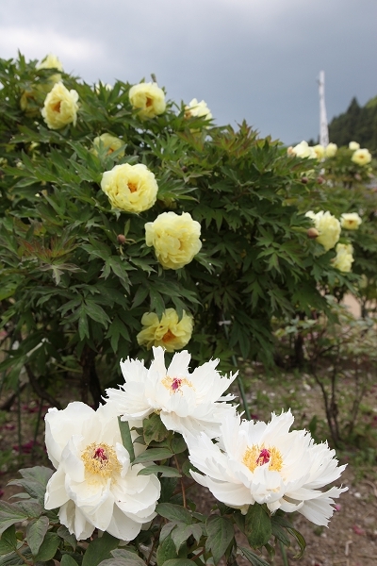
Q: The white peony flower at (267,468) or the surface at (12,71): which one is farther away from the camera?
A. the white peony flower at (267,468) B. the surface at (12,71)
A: B
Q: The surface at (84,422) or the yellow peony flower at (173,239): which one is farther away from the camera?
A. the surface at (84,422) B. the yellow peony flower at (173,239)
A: B
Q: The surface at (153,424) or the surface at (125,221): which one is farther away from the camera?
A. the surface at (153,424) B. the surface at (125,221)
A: B
